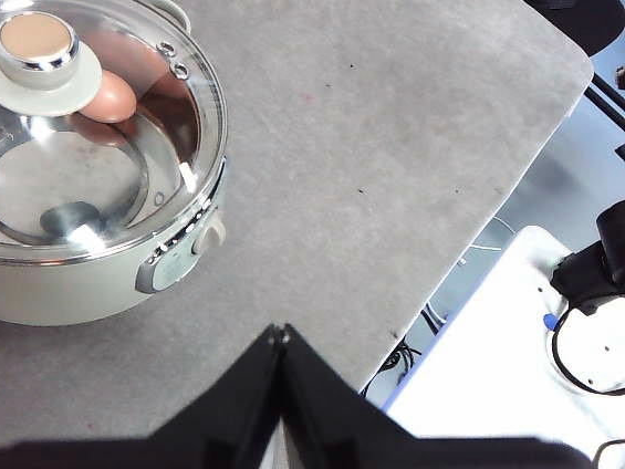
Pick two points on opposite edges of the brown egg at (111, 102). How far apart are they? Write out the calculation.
True span ≈ 4.1 cm
Endpoints: (100, 122), (125, 81)
Span in the image = √((125 - 100)² + (122 - 81)²) = 48 px
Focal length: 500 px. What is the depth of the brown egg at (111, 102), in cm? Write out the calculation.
Distance = focal length · true span / span in the image = 500 · 4.1 / 48 = 42.7 cm
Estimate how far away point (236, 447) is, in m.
0.074
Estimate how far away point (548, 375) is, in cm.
51.7
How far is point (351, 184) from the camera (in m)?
0.548
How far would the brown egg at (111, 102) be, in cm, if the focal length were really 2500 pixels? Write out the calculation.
Distance = focal length · true span / span in the image = 2500 · 4.1 / 48 = 213.5 cm
